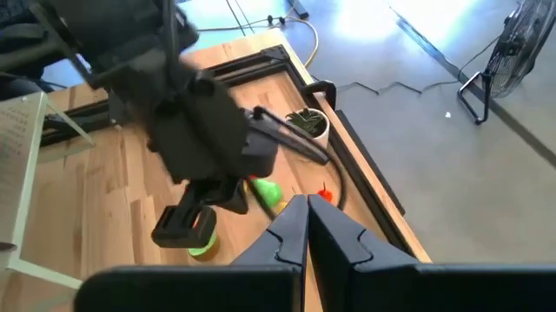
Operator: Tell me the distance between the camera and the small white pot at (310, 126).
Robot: 19.9 in
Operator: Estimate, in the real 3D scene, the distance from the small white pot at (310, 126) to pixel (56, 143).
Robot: 22.7 in
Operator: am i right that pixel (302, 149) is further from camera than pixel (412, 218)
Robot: no
